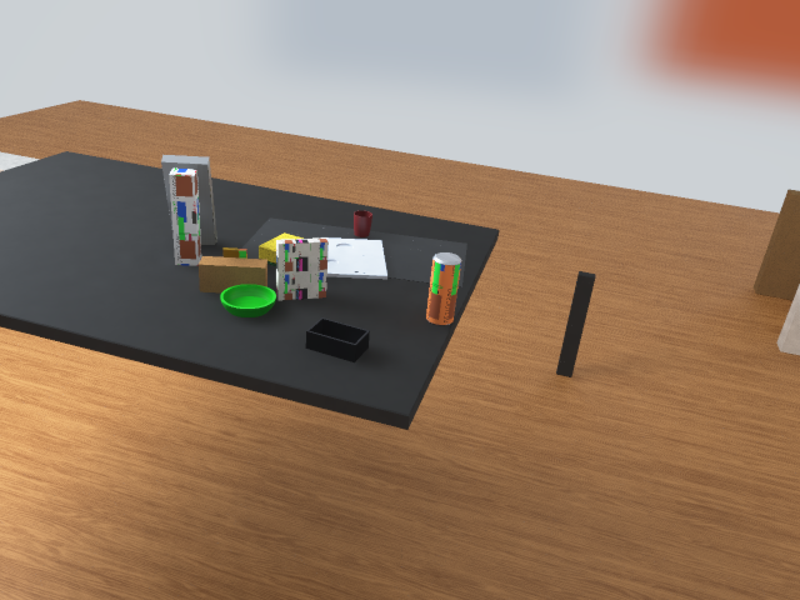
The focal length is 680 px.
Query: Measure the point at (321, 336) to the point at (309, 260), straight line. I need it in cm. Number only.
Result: 21.2
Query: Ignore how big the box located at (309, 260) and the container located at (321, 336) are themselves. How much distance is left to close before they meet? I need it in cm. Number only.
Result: 14.2
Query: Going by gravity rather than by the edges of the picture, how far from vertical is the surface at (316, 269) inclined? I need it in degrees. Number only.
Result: 0
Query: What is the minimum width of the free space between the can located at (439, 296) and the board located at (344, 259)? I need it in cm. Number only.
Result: 17.1
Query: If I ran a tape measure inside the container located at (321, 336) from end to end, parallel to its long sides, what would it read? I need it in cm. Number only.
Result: 8.7
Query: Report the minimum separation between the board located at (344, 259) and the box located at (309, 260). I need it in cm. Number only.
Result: 7.7
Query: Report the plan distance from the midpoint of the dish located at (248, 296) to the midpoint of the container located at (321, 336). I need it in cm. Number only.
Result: 21.8
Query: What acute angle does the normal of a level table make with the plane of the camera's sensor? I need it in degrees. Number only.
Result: 27
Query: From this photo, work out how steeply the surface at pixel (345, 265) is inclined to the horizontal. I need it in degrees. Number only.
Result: 0
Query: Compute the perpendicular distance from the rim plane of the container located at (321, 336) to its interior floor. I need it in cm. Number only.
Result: 3.1
